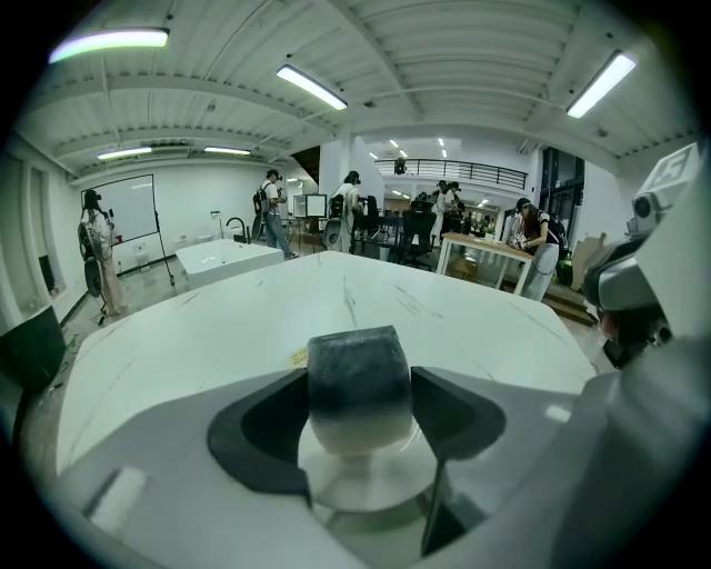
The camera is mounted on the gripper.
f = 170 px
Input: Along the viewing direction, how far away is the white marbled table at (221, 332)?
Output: 18.3 centimetres
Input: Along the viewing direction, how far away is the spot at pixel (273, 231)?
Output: 291.2 centimetres
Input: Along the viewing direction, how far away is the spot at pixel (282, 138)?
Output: 343.2 centimetres
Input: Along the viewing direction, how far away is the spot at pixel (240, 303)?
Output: 25.0 centimetres
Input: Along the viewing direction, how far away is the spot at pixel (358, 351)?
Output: 10.2 centimetres
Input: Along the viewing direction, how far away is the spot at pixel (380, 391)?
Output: 9.4 centimetres
